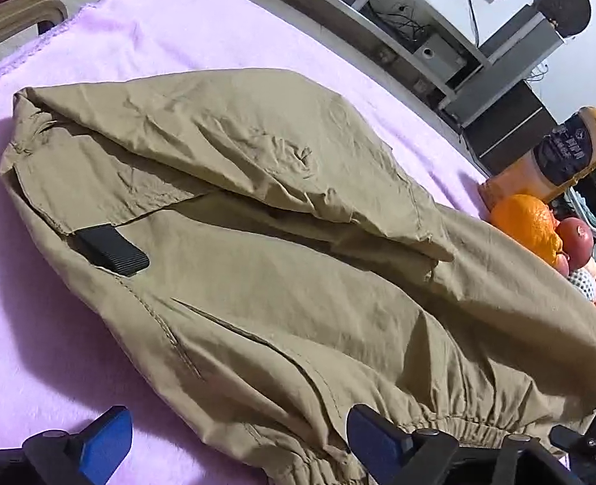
Question: Which object, the spot at column 564, row 59 or the spot at column 60, row 239, has more distance to the camera?
A) the spot at column 60, row 239 B) the spot at column 564, row 59
Answer: B) the spot at column 564, row 59

Question: From where this photo was taken, how far away is the spot at column 133, row 241?
A) 30.7 cm B) 17.9 cm
Answer: B) 17.9 cm

Question: Estimate depth: the spot at column 569, row 135.
A) 475.5 cm B) 52.1 cm C) 227.6 cm D) 108.9 cm
Answer: B) 52.1 cm

Question: I need to know if the spot at column 54, row 119 is closer than 26 cm to the camera.
A) Yes B) No
Answer: A) Yes

Question: Judging by depth only, is the spot at column 73, row 351 nearer to the viewer than the spot at column 481, row 103?
A) Yes B) No
Answer: A) Yes

Question: What distance is there between the spot at column 133, row 241 and the spot at column 73, row 351?
A) 12.4 cm B) 5.7 cm
Answer: B) 5.7 cm

